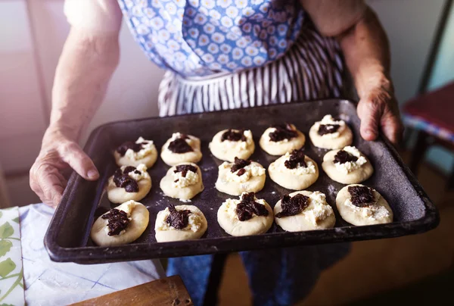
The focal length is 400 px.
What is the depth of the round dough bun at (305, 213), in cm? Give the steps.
Edge pixels: (274, 213), (332, 208)
Real span ≈ 6.9 cm
Apparent span = √((332 - 274)² + (213 - 208)²) = 58 px
Depth = focal length · real span / apparent span = 400 · 6.9 / 58 = 47.6 cm
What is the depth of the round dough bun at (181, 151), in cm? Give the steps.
Edge pixels: (160, 154), (202, 154)
Real span ≈ 6.2 cm
Apparent span = 202 - 160 = 42 px
Depth = focal length · real span / apparent span = 400 · 6.2 / 42 = 59.0 cm
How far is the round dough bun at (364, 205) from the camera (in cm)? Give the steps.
Edge pixels: (335, 205), (389, 205)
Real span ≈ 6.3 cm
Apparent span = 389 - 335 = 54 px
Depth = focal length · real span / apparent span = 400 · 6.3 / 54 = 46.7 cm
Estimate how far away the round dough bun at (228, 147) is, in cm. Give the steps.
Edge pixels: (208, 145), (254, 145)
Real span ≈ 6.8 cm
Apparent span = 254 - 208 = 46 px
Depth = focal length · real span / apparent span = 400 · 6.8 / 46 = 59.1 cm
